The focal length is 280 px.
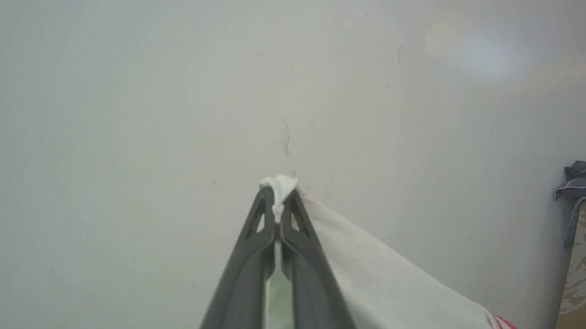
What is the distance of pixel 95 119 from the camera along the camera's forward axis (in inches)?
20.94

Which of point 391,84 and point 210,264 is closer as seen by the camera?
point 210,264

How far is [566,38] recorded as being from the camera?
0.95m

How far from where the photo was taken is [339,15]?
0.69 meters

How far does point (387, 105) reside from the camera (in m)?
0.73

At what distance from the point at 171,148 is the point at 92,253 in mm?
255

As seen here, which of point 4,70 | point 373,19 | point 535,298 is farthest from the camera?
point 535,298

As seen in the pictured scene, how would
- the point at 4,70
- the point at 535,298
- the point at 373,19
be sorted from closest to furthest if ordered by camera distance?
the point at 4,70, the point at 373,19, the point at 535,298

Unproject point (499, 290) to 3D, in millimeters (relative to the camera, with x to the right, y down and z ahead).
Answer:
(633, 386, 834)

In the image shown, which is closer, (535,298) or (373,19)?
(373,19)

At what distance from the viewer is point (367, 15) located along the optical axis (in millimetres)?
713

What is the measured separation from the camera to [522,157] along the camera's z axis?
34.27 inches

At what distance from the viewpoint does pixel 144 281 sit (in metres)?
0.55

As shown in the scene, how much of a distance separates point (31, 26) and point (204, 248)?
54.2 centimetres

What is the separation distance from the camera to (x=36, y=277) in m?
0.49

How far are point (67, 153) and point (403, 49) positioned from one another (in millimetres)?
802

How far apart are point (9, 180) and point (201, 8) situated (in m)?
0.50

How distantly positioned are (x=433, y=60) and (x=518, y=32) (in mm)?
360

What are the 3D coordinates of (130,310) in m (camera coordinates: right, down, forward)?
(-0.328, 0.296, 0.540)

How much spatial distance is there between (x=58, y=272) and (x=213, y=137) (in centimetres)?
39.6

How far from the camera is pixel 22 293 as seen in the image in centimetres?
48.5

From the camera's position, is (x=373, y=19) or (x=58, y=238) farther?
(x=373, y=19)

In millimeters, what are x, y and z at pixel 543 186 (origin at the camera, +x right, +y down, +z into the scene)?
(816, 72, 898)
